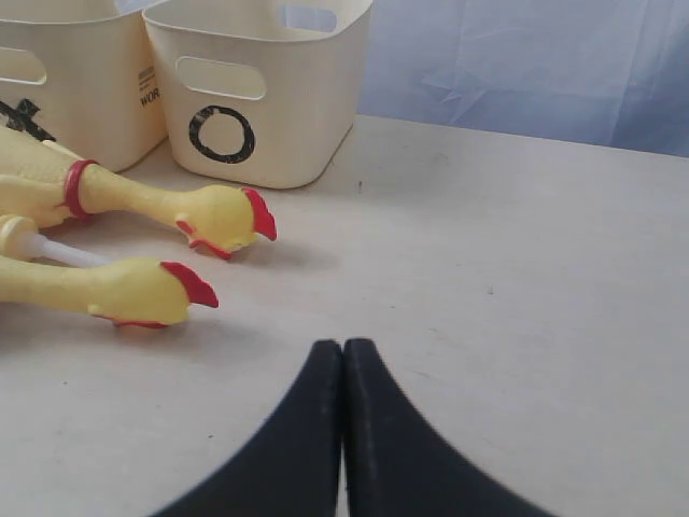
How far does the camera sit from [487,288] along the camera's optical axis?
0.416 metres

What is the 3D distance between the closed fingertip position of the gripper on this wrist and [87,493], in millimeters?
220

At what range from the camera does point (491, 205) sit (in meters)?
0.520

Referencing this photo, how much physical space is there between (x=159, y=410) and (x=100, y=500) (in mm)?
54

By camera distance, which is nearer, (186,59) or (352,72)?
(186,59)

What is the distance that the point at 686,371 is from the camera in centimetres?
35.9

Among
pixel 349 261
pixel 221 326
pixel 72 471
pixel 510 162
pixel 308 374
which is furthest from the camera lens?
pixel 510 162

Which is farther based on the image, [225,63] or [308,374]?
[225,63]

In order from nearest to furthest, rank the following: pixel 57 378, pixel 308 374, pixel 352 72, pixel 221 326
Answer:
pixel 308 374 < pixel 57 378 < pixel 221 326 < pixel 352 72

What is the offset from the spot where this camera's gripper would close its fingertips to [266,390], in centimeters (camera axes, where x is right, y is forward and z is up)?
(-4.7, 20.5, -6.2)

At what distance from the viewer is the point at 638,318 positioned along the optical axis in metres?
0.399

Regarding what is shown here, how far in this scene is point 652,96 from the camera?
0.711m

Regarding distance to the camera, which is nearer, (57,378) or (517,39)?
(57,378)

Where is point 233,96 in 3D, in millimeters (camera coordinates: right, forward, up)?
(-94, 454, 119)

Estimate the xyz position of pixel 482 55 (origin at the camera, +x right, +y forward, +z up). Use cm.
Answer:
(19.1, 73.4, 24.8)

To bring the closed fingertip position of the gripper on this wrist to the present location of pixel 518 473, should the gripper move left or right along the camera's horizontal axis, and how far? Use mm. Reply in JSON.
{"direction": "right", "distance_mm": 96}

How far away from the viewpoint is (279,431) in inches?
3.13

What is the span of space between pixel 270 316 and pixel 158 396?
0.299 ft

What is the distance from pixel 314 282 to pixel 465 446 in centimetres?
16.2

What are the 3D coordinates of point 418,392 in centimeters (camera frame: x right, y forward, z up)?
(4.6, 33.1, -9.7)

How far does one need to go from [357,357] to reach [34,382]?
0.958ft

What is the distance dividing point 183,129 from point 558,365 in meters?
0.372

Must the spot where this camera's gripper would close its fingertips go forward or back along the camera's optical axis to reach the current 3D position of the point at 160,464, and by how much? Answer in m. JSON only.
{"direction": "forward", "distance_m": 0.164}

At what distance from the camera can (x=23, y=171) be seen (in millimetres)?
411

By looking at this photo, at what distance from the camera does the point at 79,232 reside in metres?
0.442

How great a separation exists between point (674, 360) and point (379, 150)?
0.352 meters

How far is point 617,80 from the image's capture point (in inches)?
27.97
